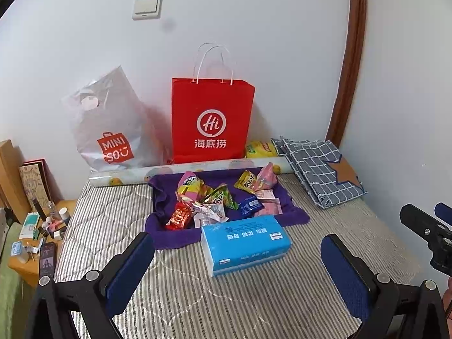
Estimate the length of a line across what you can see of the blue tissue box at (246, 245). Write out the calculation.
Real span ≈ 9.3 cm
Edges: (241, 219), (251, 266)
Span in the image = √((251 − 241)² + (266 − 219)²) = 48 px
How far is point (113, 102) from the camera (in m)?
0.375
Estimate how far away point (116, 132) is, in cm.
43.5
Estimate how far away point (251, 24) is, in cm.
51.6
